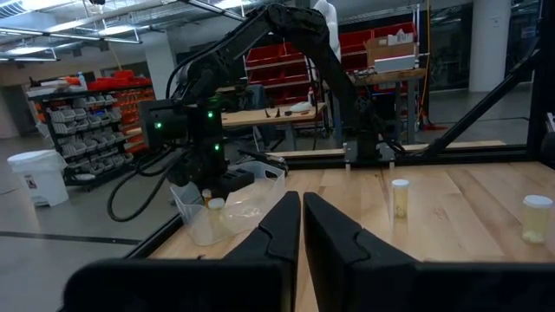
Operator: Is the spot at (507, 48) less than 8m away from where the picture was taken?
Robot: Yes
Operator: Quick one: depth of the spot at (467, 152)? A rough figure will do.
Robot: About 0.70m
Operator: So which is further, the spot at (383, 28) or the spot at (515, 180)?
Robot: The spot at (383, 28)
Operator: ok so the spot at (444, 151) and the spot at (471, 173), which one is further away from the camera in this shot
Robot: The spot at (444, 151)
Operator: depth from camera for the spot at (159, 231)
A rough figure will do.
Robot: About 0.51m
